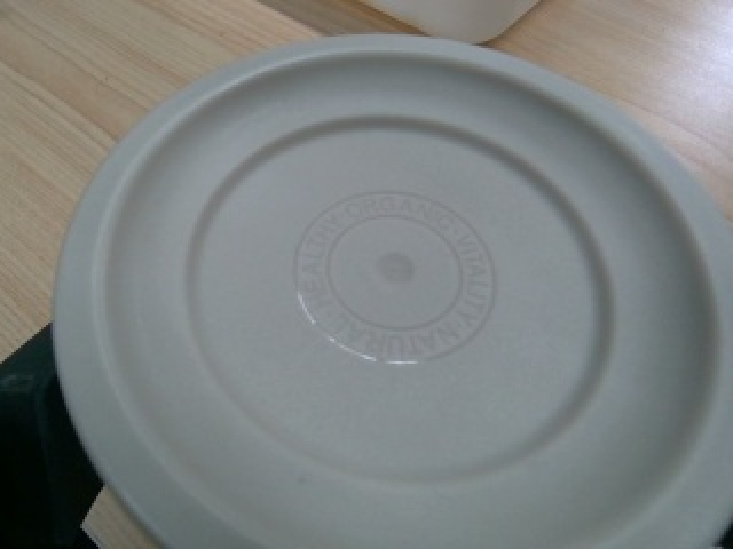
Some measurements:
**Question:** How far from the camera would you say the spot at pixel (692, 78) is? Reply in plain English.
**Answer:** I'd estimate 22.4 centimeters.

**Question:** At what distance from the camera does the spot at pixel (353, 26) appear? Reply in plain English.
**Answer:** 22.7 centimeters.

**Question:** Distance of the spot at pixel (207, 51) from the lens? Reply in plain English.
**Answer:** That's 21.1 centimeters.

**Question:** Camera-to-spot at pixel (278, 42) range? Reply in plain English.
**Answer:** Around 21.7 centimeters.

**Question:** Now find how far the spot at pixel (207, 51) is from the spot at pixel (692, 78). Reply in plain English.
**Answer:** I'd say 20.8 centimeters.

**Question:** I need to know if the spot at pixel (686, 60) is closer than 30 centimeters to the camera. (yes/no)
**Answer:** Yes

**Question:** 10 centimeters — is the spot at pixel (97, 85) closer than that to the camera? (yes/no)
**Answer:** No

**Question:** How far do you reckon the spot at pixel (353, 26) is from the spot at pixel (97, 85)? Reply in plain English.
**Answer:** Close to 11.5 centimeters.

